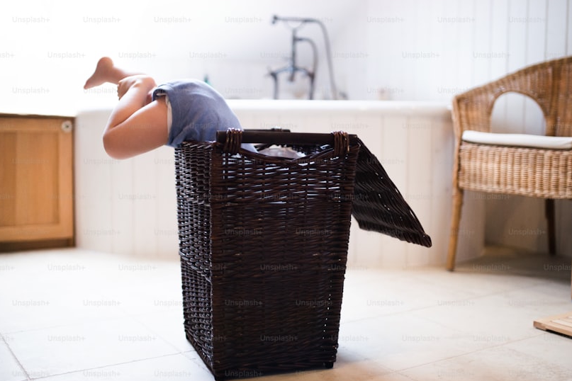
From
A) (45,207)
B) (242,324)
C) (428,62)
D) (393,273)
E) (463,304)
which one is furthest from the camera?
(428,62)

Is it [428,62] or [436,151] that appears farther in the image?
[428,62]

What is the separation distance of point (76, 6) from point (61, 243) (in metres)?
1.45

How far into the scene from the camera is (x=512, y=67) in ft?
10.1

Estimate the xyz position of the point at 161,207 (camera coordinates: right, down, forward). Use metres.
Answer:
(-0.58, 0.08, 2.78)

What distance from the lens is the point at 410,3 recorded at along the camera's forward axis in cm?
368

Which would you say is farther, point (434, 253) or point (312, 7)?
point (312, 7)

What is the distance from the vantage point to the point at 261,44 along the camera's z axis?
4.05 metres

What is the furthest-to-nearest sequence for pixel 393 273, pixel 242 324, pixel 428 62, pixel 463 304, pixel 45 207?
pixel 428 62 → pixel 45 207 → pixel 393 273 → pixel 463 304 → pixel 242 324

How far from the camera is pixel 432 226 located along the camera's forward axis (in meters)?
2.69

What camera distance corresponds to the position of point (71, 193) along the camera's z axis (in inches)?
120

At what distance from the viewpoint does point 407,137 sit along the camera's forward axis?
2.64 m

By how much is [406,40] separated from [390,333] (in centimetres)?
240

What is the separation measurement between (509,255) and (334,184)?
1832mm

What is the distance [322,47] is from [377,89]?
656mm

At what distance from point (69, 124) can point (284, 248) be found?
202 cm

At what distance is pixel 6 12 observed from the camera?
3.33 metres

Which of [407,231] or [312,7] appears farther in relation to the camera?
[312,7]

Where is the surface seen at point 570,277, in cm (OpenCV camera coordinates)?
(119, 36, 253)

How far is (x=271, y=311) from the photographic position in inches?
56.4

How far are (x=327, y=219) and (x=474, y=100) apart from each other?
1494 mm

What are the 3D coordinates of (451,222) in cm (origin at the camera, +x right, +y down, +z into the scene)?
(72, 14, 260)

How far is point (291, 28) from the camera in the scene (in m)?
4.03
